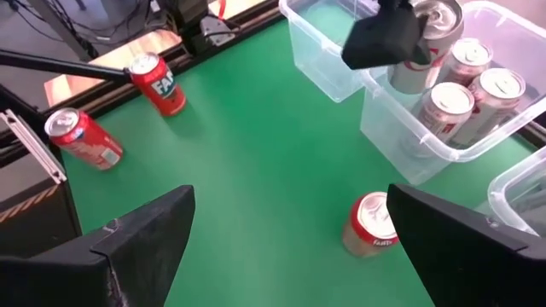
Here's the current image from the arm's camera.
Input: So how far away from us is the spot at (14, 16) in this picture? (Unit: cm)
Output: The spot at (14, 16) sits about 177.7 cm away.
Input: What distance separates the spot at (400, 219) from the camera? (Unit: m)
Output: Estimated at 0.099 m.
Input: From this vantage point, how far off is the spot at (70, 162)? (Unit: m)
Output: Somewhere near 0.545 m.
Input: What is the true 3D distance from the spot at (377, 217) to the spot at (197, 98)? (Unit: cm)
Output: Estimated: 43.2 cm.
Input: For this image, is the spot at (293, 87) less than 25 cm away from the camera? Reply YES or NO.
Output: NO
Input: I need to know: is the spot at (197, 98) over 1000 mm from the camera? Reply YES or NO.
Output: NO
